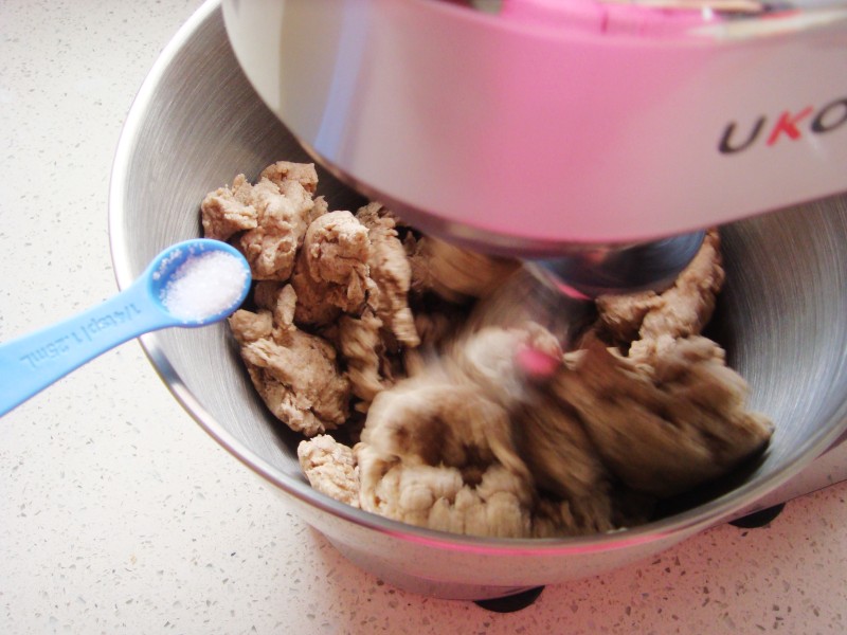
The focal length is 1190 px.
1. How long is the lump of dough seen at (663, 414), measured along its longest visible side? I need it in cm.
7.1 cm
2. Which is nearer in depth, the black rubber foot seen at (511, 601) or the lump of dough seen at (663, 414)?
The lump of dough
